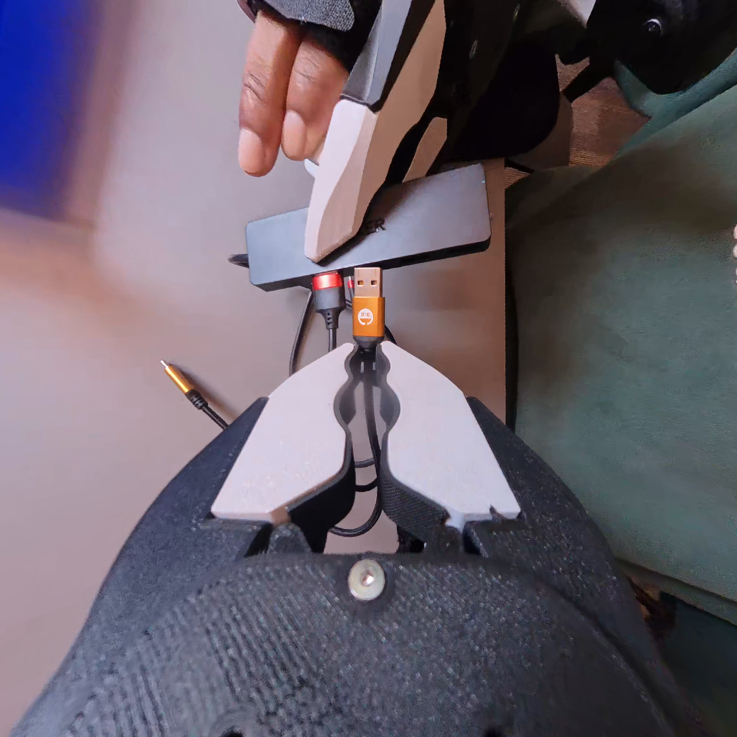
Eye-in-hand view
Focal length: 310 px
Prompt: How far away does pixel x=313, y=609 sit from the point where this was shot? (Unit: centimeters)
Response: Roughly 4.6 centimeters.

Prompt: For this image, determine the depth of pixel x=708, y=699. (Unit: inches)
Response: Depth: 14.0 inches.

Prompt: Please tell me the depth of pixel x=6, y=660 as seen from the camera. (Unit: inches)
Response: Pixel x=6, y=660 sits about 7.4 inches away.

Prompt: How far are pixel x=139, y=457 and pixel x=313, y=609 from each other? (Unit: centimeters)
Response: Looks like 21.2 centimeters.

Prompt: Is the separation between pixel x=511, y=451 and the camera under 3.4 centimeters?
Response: no

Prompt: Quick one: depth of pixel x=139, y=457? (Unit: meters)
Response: 0.203 meters, roughly.

